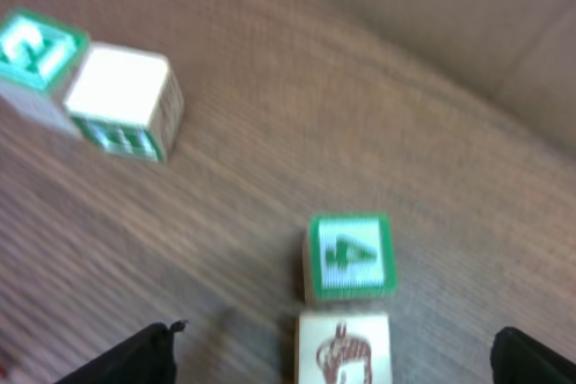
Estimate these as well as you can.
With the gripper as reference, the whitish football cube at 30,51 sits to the left.
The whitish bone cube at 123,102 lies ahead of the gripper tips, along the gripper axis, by 72 millimeters.
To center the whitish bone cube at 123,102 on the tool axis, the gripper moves 83 millimeters to the left and 49 millimeters up.
